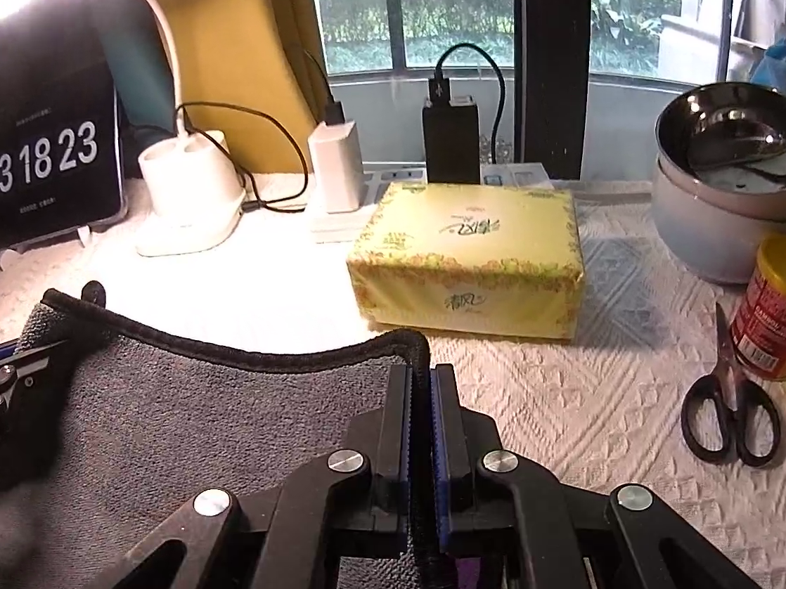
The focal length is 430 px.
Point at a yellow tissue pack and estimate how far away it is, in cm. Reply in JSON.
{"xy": [467, 260], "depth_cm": 21.2}
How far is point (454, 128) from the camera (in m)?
0.29
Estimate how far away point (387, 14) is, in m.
1.73
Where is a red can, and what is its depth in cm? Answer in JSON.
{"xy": [783, 306], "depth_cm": 15.9}
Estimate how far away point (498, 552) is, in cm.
6.1
